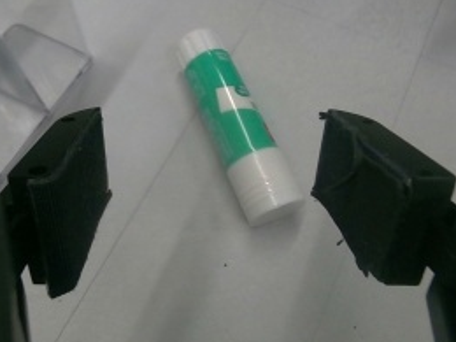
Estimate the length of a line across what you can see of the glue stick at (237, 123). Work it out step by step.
Physical span: about 2.2 cm
Endpoints: (213, 135), (259, 113)
Apparent span = sqrt((259 - 213)^2 + (135 - 113)^2) = 51 px
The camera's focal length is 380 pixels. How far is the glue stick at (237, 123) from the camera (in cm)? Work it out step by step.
Distance = focal length * physical span / apparent span = 380 * 2.2 / 51 = 16.4 cm
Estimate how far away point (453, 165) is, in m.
0.182
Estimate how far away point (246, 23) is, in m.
0.218
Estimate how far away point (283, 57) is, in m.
0.209
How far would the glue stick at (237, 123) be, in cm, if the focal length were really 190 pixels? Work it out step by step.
Distance = focal length * physical span / apparent span = 190 * 2.2 / 51 = 8.2 cm
